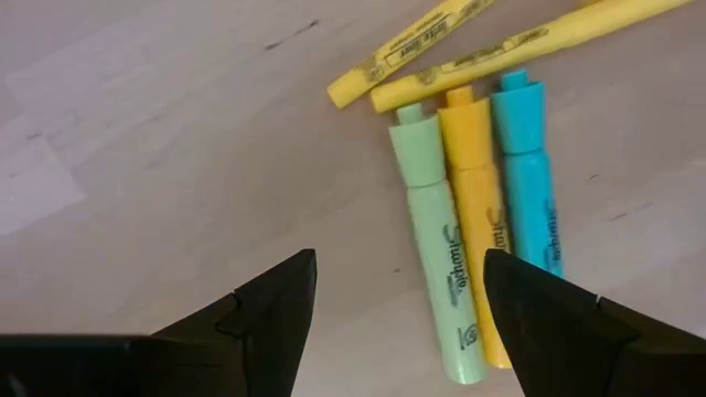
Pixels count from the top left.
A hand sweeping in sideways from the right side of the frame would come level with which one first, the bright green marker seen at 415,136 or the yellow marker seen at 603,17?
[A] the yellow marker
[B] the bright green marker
[A] the yellow marker

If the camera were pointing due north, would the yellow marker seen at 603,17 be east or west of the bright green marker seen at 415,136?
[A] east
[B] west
[A] east

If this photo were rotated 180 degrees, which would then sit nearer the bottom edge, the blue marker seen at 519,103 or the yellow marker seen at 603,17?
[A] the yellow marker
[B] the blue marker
[A] the yellow marker

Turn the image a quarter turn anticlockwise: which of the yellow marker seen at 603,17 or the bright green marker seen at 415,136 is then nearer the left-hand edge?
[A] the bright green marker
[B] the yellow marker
[B] the yellow marker

